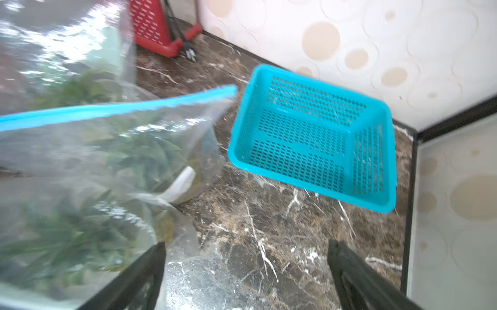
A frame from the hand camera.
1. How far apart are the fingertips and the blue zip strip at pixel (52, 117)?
Around 7.4 in, I'd say.
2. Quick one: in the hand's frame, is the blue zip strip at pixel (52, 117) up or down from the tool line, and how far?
Move the gripper 1.9 in up.
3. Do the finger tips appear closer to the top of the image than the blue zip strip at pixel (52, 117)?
No.
